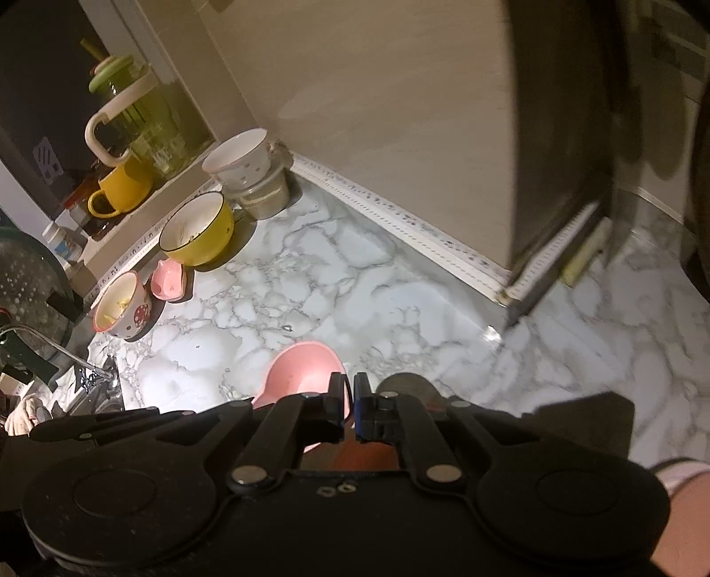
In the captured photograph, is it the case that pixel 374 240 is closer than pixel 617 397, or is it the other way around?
pixel 617 397

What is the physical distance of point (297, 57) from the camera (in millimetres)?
262

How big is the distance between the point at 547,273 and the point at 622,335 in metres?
0.111

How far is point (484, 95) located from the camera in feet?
0.482

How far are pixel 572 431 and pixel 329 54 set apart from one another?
38.6 centimetres

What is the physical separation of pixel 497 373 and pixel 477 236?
12.7cm

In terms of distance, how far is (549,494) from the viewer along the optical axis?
4.5cm

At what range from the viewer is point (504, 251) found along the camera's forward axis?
23.9 centimetres

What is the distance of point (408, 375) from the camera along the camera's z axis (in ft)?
1.013

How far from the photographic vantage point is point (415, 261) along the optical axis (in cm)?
35.6

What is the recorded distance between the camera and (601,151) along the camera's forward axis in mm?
247

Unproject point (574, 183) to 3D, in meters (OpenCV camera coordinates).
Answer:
(0.217, -0.113, 0.248)

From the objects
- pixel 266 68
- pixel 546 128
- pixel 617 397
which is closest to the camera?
pixel 546 128

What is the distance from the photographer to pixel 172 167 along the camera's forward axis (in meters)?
0.480

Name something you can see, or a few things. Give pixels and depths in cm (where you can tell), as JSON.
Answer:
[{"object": "tap", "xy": [66, 350]}, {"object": "mushroom-print bowl", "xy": [121, 306]}, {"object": "small pink dish", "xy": [169, 278], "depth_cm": 50.6}, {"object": "yellow mug", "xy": [125, 188], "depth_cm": 44.2}, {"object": "yellow bowl", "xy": [197, 231]}, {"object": "white flowered bowl", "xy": [240, 156]}]

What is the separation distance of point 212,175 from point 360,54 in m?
0.319

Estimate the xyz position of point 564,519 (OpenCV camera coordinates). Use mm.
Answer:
(37, 37, 38)

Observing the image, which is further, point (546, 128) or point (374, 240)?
point (374, 240)
